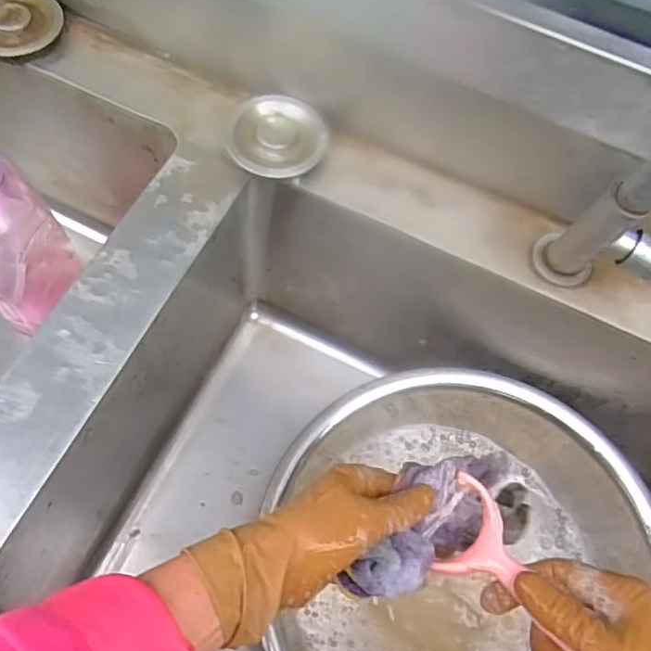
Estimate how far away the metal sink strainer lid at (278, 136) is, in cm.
52.0
